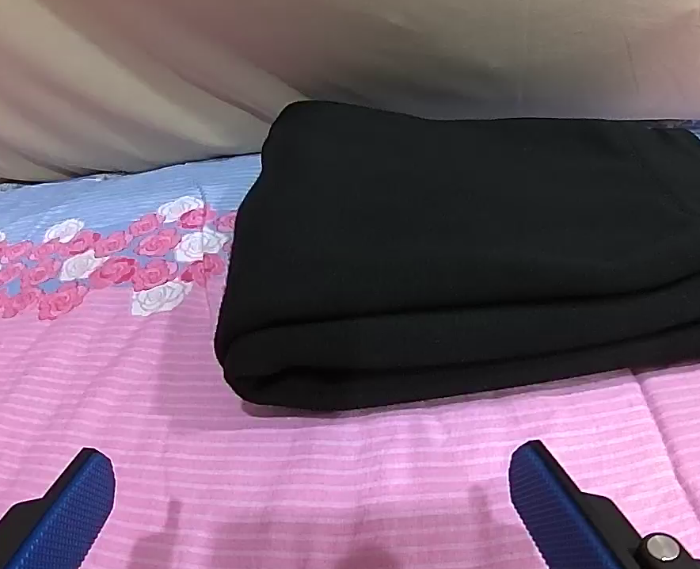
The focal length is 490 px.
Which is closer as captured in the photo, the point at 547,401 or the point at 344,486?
the point at 344,486

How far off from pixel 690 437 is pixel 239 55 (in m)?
0.35

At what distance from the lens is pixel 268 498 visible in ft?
0.50

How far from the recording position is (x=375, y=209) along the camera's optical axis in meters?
0.20

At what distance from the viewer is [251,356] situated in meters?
0.16

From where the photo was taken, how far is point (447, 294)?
164 mm

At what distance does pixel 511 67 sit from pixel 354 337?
9.85 inches

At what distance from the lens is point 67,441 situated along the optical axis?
17.1 cm

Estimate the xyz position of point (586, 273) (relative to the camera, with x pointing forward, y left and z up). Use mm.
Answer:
(165, -87, 5)

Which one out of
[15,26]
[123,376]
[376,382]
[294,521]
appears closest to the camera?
[294,521]

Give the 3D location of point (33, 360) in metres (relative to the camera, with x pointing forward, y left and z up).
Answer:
(0.213, 0.164, -0.038)

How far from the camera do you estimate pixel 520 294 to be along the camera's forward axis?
166 millimetres

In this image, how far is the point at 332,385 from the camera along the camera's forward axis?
0.17m

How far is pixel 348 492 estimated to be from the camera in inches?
6.03

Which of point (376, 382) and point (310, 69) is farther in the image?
point (310, 69)

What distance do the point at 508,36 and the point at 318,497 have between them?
11.59 inches

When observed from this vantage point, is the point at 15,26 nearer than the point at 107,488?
No

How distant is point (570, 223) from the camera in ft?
0.62

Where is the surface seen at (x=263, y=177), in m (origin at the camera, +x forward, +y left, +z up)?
(0.234, 0.042, 0.053)

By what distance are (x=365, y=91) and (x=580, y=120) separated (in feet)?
0.50

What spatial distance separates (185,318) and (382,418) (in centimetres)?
11.5

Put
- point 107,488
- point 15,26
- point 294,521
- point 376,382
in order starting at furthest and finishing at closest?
point 15,26
point 376,382
point 294,521
point 107,488

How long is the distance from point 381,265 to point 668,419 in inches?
5.25
